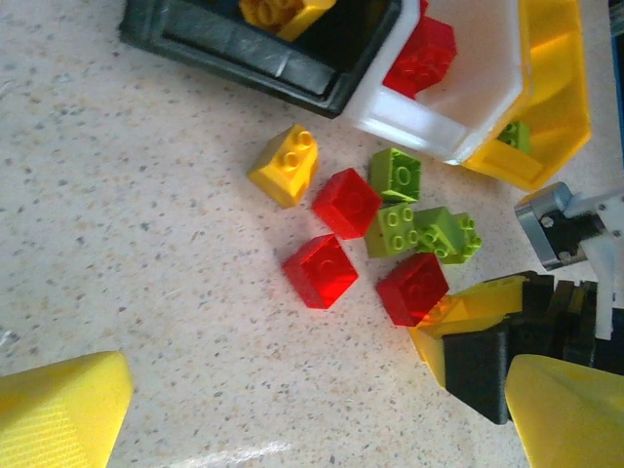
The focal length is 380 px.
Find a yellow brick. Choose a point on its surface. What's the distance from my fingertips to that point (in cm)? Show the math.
Where the fingertips would meet: at (317, 372), depth ≈ 9.3 cm
Yellow brick: at (285, 166), depth ≈ 19.8 cm
Ahead = object depth − fingertip depth = 19.8 − 9.3 = 10.5 cm
Right of the fingertips ≈ -1.5 cm
Down from the fingertips ≈ -6.9 cm
Total distance = √(ahead² + right² + down²) = √(10.5² + (-1.5)² + (-6.9)²) = 12.7 cm
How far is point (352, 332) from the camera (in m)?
0.250
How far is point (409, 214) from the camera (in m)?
0.263
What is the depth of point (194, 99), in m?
0.205
